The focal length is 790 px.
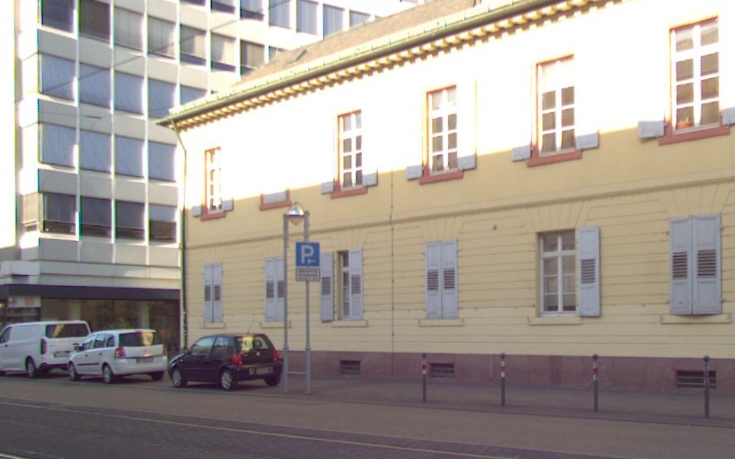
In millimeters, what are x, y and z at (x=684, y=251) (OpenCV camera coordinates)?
(6657, 416, 16021)

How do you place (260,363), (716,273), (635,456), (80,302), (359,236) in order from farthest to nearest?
(80,302) > (359,236) > (260,363) > (716,273) > (635,456)

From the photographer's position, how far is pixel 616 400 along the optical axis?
1532 cm

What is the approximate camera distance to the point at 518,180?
761 inches

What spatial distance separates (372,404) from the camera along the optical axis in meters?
16.6

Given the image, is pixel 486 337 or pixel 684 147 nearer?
pixel 684 147

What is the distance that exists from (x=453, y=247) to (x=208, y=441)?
11.4m

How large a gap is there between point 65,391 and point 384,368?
31.0 feet

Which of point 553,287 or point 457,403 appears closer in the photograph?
point 457,403

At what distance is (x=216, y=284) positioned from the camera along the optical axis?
28223mm

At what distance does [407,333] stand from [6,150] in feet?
91.5

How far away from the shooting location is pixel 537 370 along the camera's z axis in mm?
18414

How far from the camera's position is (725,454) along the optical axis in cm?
855

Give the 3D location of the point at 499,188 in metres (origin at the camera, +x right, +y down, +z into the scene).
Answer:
(3.34, -1.00, 19.75)

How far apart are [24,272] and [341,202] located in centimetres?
2003

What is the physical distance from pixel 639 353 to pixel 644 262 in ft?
6.37

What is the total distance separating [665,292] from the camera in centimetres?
1637

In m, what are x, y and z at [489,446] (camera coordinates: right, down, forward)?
(1.60, 2.75, 9.99)

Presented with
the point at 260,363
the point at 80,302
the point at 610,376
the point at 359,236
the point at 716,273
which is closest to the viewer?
the point at 716,273

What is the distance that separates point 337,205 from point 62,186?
69.9 ft

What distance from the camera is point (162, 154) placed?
43911 mm

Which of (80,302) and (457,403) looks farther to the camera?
(80,302)

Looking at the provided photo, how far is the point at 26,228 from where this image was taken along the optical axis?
4068 cm
